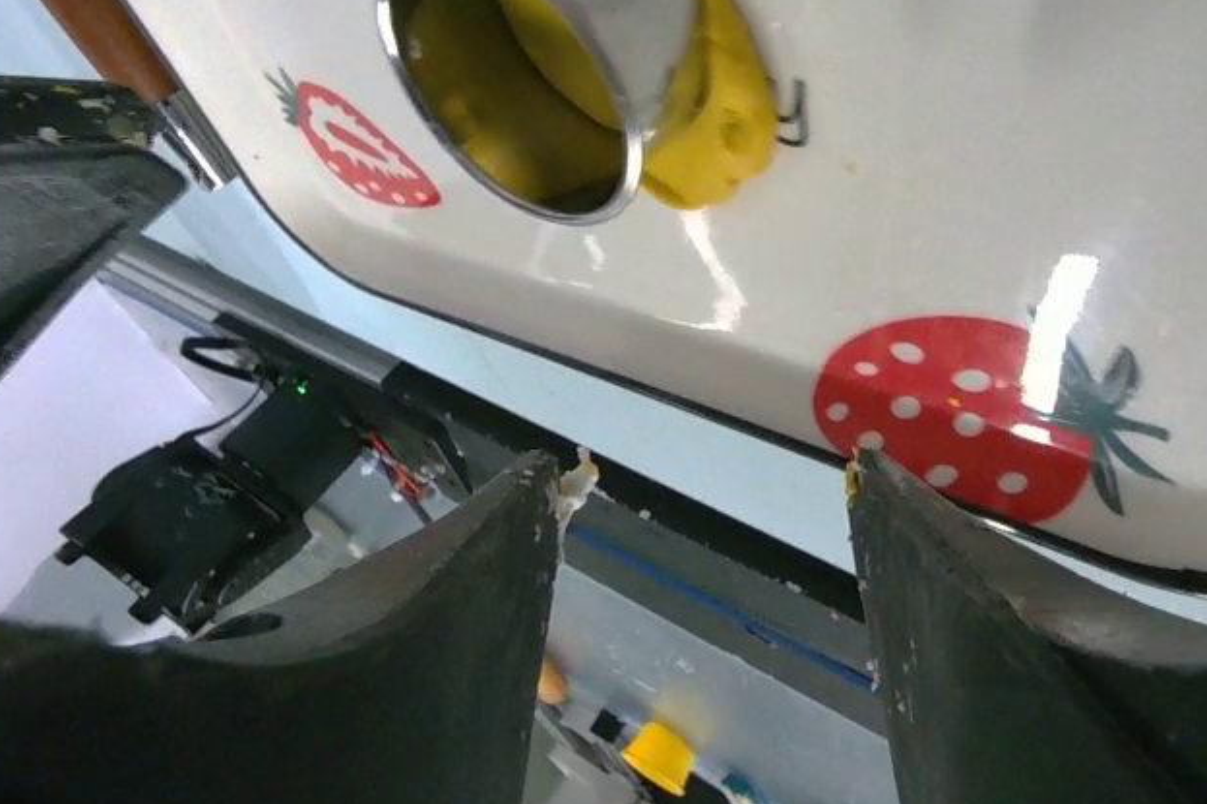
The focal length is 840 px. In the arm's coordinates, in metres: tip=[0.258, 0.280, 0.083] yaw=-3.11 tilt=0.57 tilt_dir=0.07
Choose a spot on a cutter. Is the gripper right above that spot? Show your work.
Cutter: pixel (609, 4)
Going straight down, the gripper lands at: (870, 243)
Offset right in the picture: about -0.044 m
Offset up in the picture: about 0.055 m
Picture right, in the arm's axes = (cos(yaw), sin(yaw)) = (cos(-3.11), sin(-3.11)) = (-1.000, -0.032)
Picture up, in the arm's axes = (-sin(yaw), cos(yaw)) = (0.032, -1.000)
Move = offset right * picture right + offset up * picture up = -0.044 * (-1.000, -0.032) + 0.055 * (0.032, -1.000) = (0.046, -0.054) m
New position = tip + move = (0.258, 0.280) + (0.046, -0.054) = (0.304, 0.226) m
Distance to move = sqrt(0.046^2 + (-0.054)^2) = 0.071 m
Lined up (within 0.02 m)? 0.071 >= 0.02, so no
